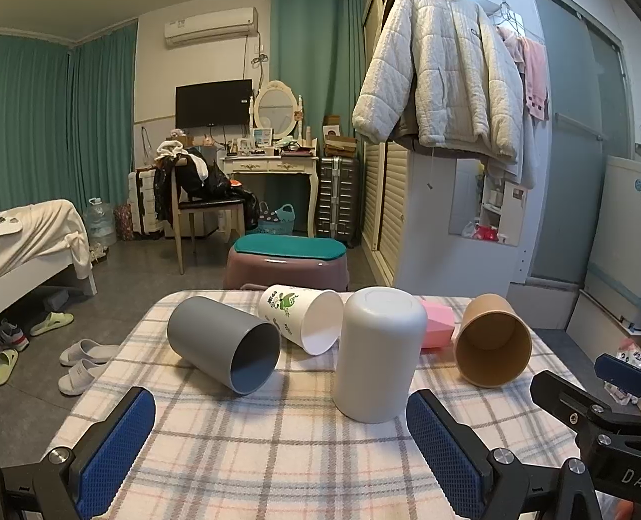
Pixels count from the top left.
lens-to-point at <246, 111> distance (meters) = 2.5
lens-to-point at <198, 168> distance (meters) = 1.7
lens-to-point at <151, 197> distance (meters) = 2.4
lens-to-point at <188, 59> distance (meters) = 2.3
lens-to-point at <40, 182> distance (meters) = 2.2
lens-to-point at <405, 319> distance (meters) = 0.2
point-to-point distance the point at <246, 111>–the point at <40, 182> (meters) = 2.3
